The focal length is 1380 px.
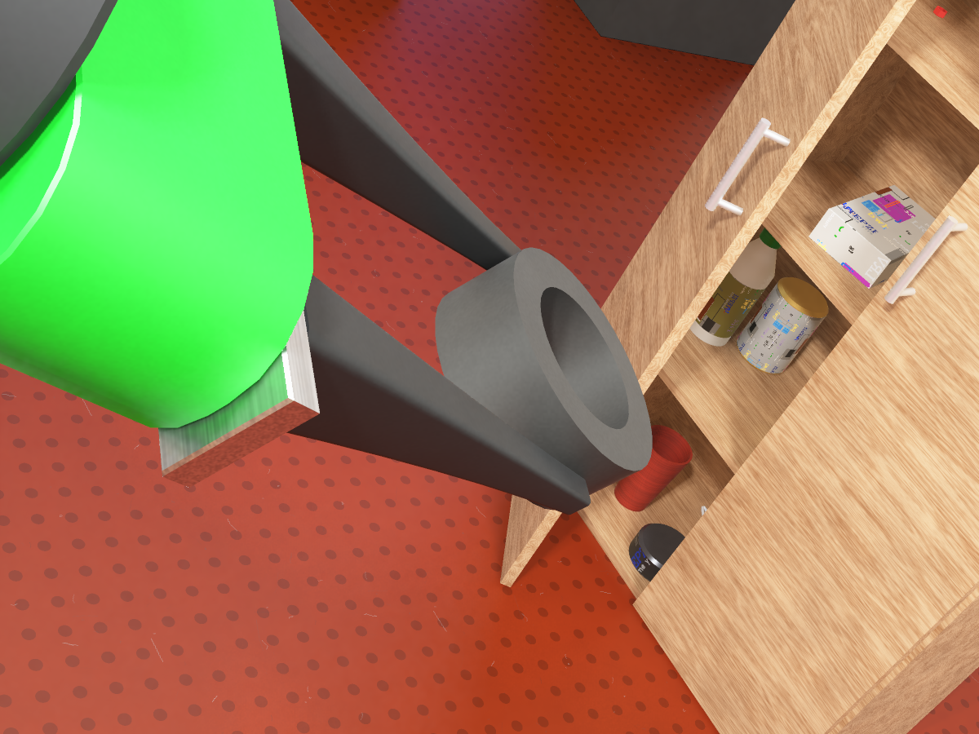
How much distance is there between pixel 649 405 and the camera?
1.995 meters

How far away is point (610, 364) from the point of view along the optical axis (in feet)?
0.961

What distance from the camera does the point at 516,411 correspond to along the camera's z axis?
0.848 ft

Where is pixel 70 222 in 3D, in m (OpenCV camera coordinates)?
(-0.046, -0.016, 0.151)

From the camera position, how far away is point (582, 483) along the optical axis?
0.264m

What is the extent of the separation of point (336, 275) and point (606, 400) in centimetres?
171.9

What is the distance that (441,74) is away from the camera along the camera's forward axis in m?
2.568

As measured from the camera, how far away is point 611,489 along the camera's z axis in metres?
1.882

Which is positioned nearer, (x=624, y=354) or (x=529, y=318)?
(x=529, y=318)

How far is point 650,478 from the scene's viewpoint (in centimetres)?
182.0

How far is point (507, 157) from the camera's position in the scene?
8.022 feet

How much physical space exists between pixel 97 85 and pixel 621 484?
1731 millimetres

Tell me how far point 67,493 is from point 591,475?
1.328 metres

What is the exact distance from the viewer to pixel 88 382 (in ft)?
0.560

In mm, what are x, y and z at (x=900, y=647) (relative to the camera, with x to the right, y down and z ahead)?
(428, 293, 1443)

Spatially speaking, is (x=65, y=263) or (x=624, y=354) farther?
(x=624, y=354)

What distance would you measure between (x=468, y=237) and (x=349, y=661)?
127.5 centimetres

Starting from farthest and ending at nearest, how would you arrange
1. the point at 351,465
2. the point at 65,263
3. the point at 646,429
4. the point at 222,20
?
the point at 351,465 → the point at 646,429 → the point at 222,20 → the point at 65,263

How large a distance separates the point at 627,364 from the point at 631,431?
0.022 m

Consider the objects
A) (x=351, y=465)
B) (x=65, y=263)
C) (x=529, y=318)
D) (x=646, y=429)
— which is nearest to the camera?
(x=65, y=263)

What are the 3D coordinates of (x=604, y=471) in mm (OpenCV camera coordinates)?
(22, 20, 267)

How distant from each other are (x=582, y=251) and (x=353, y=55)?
0.563 m

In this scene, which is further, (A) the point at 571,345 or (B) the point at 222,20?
(A) the point at 571,345
